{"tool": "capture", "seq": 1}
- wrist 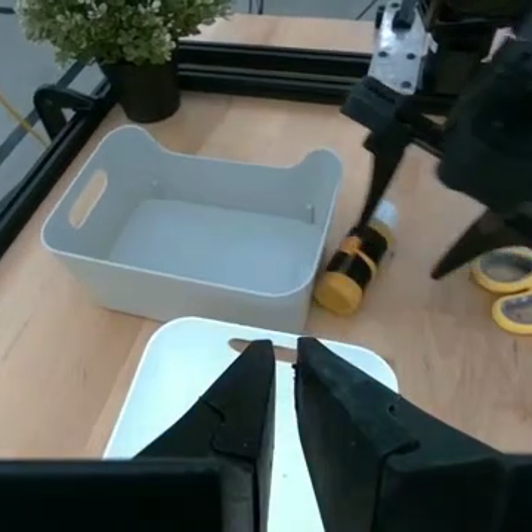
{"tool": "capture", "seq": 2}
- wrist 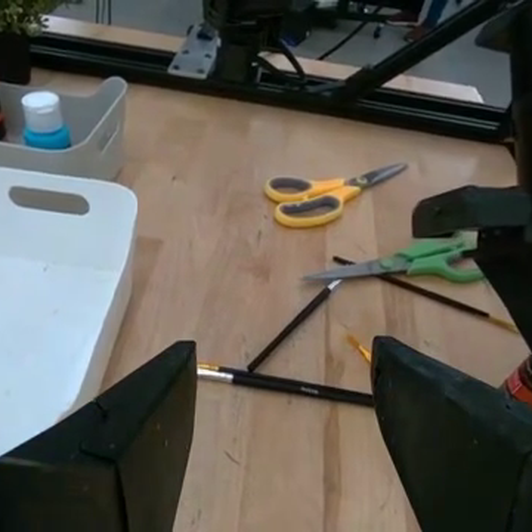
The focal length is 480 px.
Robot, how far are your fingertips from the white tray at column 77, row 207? 0.267 m.
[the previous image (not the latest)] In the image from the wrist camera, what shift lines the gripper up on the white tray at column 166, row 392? Left: 0.054 m, down: 0.117 m.
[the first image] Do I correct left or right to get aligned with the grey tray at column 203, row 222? Left.
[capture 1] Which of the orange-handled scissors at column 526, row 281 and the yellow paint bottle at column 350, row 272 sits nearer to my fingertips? The yellow paint bottle.
